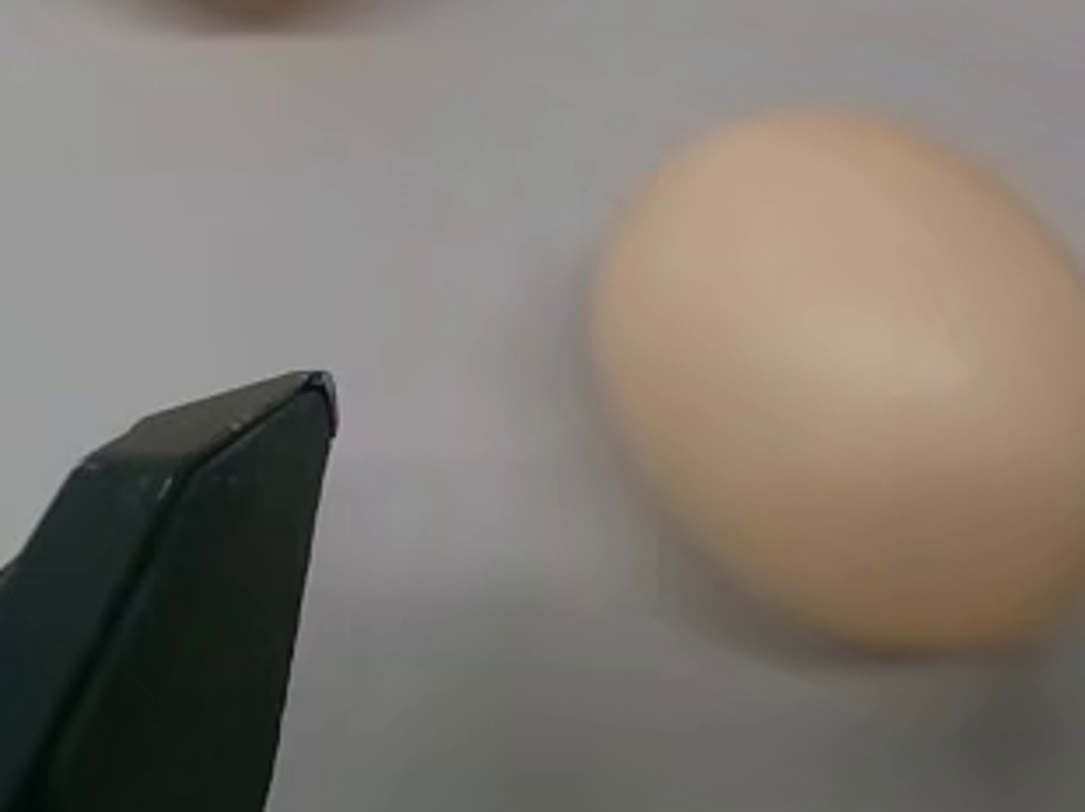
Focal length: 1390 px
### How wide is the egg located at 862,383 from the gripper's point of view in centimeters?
4.7

